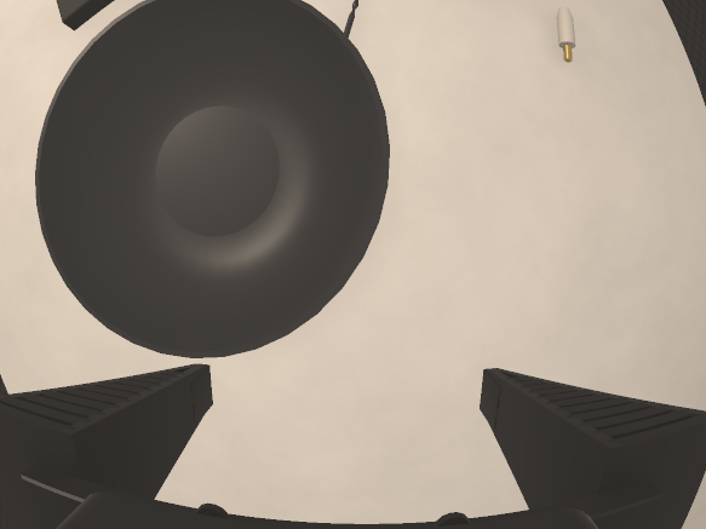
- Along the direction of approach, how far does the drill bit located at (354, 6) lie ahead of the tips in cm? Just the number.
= 8.9
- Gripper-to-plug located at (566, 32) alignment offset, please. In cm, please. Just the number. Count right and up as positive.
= [+13.2, +17.2]
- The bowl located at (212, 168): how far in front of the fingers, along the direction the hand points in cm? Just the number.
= 8.6
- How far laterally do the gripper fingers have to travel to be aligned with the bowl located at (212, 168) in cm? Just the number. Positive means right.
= -7.4
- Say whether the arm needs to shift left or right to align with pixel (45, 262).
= left
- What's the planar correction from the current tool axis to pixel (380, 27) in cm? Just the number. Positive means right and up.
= [+1.8, +16.7]
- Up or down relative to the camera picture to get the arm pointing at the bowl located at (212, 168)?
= up
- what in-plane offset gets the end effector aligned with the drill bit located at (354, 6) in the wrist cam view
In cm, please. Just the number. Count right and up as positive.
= [+0.3, +17.9]
